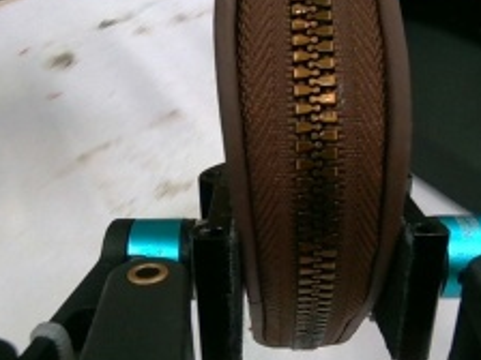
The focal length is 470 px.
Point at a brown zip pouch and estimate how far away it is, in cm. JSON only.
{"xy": [312, 69], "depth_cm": 7.6}
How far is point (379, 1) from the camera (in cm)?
7.8
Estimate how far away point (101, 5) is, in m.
0.47
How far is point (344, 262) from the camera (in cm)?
8.6
